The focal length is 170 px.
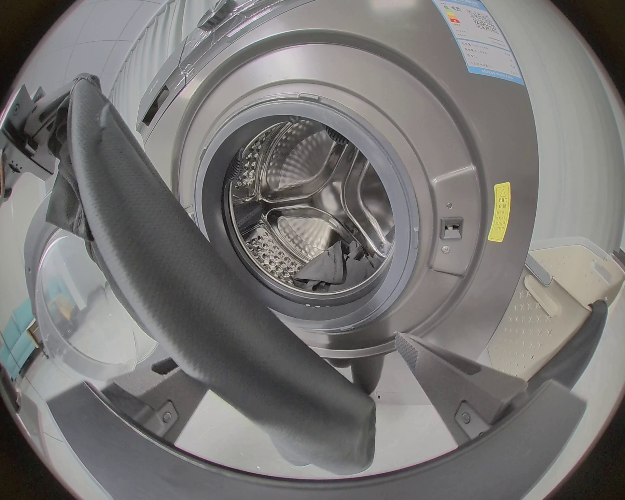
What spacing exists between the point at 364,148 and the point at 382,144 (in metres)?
0.016

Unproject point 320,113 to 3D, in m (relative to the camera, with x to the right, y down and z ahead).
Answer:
(0.007, -0.123, 0.128)

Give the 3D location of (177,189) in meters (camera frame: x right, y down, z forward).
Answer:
(-0.251, -0.111, 0.252)

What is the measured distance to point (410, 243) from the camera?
15.2cm

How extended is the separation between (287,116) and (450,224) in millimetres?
192

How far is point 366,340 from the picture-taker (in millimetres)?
234

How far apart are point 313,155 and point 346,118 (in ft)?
1.111

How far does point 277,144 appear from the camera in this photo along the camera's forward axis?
1.501 ft

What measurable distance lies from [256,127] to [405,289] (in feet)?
0.861

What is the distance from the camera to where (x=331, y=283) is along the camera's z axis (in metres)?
0.412

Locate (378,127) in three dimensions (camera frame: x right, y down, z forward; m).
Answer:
(0.056, -0.106, 0.122)

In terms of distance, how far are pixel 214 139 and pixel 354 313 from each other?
0.302 metres

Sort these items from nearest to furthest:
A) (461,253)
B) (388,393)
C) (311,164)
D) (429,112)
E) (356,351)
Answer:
(429,112) → (461,253) → (356,351) → (388,393) → (311,164)

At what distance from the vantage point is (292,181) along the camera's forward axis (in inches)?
19.03

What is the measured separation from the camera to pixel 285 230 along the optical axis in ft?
1.890

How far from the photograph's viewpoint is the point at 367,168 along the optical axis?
15.38 inches

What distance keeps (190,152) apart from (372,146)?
26.3 cm

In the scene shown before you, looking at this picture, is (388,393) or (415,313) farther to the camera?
(388,393)

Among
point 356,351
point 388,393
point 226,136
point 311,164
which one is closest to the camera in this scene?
point 226,136

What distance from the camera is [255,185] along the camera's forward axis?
522mm

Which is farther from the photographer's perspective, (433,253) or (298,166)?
(298,166)

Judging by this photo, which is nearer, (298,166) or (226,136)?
(226,136)

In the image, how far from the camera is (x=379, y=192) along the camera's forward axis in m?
0.412
